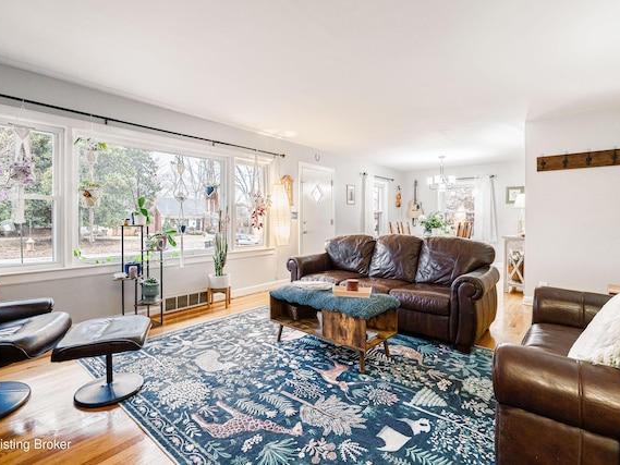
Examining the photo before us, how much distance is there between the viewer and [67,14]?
1.99 metres

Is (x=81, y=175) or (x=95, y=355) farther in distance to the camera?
(x=81, y=175)

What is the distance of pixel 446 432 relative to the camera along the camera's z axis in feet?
5.56

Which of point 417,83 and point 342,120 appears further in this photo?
point 342,120

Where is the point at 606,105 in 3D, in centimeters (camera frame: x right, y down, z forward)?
(332, -143, 374)

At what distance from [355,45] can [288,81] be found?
82cm

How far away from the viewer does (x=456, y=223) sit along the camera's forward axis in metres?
7.90

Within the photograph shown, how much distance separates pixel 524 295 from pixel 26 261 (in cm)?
570

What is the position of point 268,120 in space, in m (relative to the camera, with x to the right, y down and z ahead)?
(-0.55, -1.47, 4.20)

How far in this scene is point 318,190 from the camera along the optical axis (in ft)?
19.6

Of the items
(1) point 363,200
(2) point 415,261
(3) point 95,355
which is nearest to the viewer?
(3) point 95,355

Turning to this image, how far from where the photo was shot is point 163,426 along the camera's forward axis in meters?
1.70

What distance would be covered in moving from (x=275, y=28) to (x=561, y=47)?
2.11 metres

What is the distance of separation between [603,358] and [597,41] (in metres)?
2.42

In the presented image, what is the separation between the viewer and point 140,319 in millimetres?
2158

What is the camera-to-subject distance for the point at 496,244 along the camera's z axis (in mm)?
7486

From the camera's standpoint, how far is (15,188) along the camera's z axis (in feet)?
8.81

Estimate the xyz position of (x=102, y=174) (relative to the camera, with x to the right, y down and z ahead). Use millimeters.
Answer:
(-2180, -608, 3304)

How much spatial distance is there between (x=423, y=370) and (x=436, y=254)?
1489 mm

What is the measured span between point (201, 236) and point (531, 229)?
4340mm

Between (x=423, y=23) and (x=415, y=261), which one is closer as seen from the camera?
(x=423, y=23)

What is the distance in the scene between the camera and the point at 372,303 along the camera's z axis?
2344 millimetres

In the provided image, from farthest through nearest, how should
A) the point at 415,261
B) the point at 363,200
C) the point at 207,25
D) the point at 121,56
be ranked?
the point at 363,200 > the point at 415,261 > the point at 121,56 > the point at 207,25
